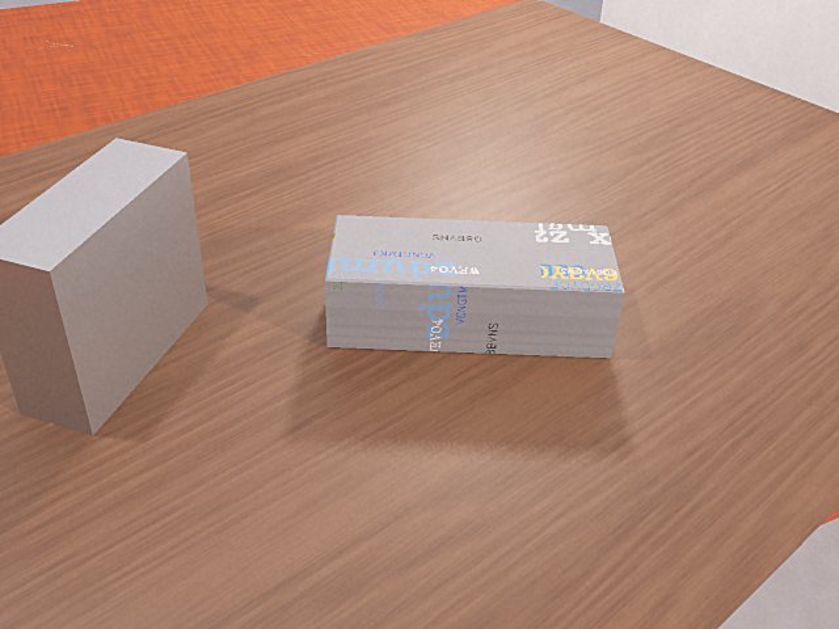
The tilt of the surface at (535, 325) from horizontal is 90°.
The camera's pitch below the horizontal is 38°.
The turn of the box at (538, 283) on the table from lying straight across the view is 1°.
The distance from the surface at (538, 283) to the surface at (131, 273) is 14.5 cm.
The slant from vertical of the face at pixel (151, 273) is 0°.
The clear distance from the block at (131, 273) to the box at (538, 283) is 5.1 cm.
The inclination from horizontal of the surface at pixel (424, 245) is 0°.
